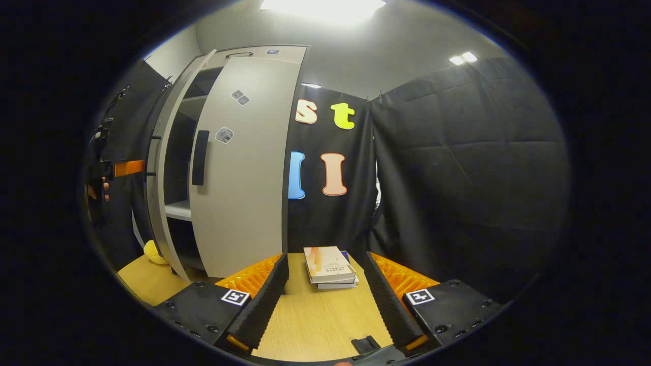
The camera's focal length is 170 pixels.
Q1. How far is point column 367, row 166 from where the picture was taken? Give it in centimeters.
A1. 107

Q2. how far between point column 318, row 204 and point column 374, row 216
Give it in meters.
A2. 0.42

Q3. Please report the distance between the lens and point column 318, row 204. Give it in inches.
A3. 38

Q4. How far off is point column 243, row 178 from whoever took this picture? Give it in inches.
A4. 15

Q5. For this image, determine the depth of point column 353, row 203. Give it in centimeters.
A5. 103

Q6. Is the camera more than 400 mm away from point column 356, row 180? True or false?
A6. true

